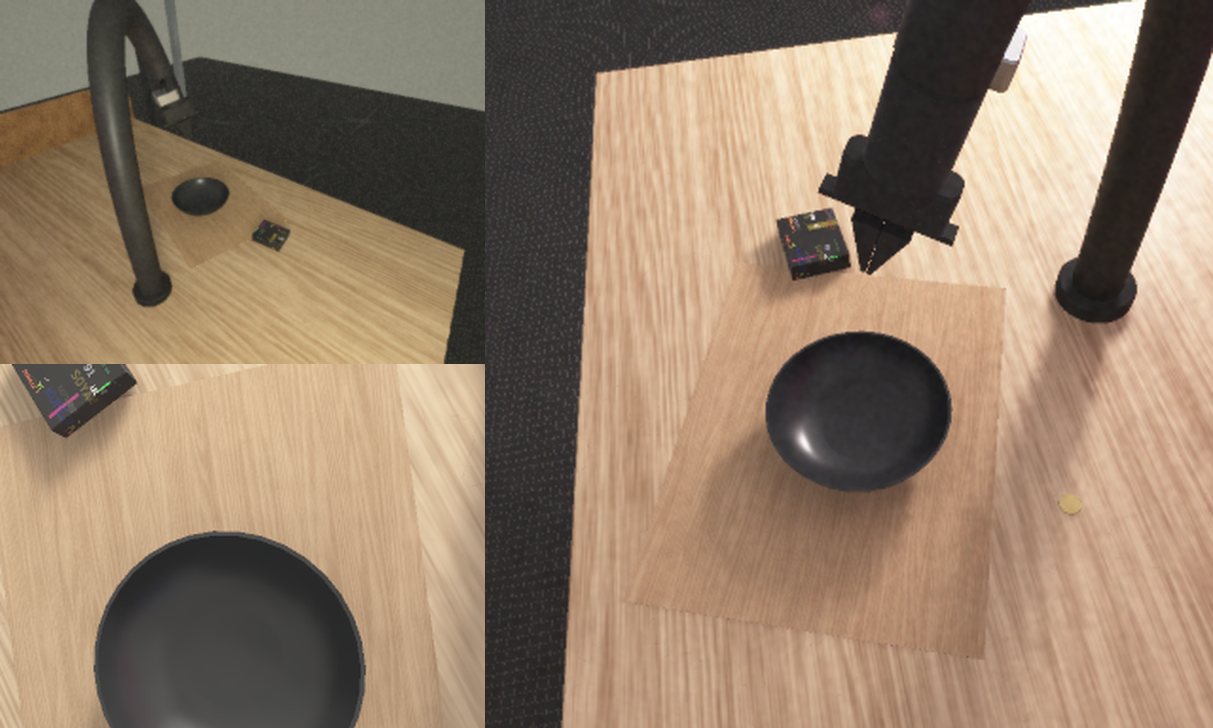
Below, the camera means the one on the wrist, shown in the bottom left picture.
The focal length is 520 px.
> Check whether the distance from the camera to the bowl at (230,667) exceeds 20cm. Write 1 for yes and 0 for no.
1
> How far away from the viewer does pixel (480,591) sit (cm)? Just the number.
36.7
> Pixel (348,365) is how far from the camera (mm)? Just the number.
387
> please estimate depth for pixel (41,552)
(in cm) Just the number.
41.7
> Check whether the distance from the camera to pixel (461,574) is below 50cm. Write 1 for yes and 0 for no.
1
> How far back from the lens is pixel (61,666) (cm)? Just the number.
40.9
